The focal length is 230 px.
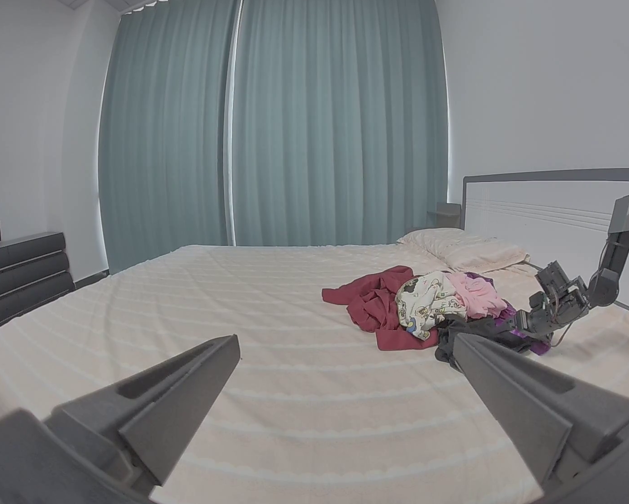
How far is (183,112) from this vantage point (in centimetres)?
170.0

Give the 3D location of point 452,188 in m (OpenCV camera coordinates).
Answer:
(1.092, -0.489, 1.619)

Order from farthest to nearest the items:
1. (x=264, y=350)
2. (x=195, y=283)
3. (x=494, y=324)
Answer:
(x=195, y=283) → (x=264, y=350) → (x=494, y=324)

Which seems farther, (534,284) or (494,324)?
(534,284)

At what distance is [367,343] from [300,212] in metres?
1.429

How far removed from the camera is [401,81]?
150.3 centimetres

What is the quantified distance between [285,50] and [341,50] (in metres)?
0.466

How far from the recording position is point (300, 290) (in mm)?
877

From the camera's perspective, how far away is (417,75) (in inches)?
57.83

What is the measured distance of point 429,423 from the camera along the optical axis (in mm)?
312

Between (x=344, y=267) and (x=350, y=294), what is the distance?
1.260ft

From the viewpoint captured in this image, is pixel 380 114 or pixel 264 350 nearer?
pixel 264 350

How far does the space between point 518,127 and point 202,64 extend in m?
2.407

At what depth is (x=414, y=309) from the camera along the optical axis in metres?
0.537

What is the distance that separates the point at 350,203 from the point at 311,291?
1.116 m

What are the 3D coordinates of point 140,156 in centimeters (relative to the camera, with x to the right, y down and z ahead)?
(-165.7, -83.3, 183.1)

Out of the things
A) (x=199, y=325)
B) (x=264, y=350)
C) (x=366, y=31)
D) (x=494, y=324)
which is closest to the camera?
(x=494, y=324)

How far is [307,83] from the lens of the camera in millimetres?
1573

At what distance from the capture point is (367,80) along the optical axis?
1.524 m

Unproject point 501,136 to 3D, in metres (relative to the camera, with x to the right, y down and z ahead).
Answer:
(1.036, -0.622, 0.954)

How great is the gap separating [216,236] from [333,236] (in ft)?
3.251

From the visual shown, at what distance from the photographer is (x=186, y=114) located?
170.5cm

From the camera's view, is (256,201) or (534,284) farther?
(256,201)
